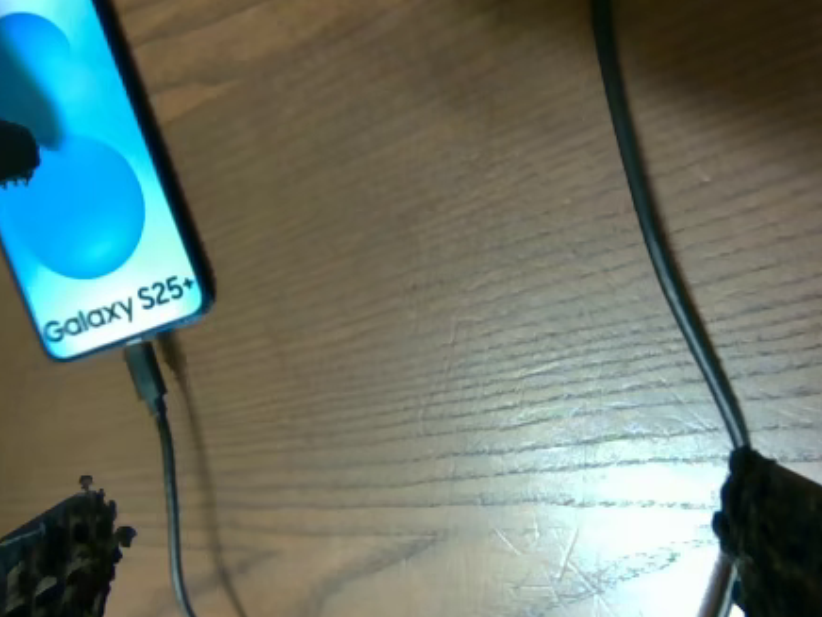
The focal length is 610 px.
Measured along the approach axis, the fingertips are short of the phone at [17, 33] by 18 cm.
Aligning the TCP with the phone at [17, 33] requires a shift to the left.
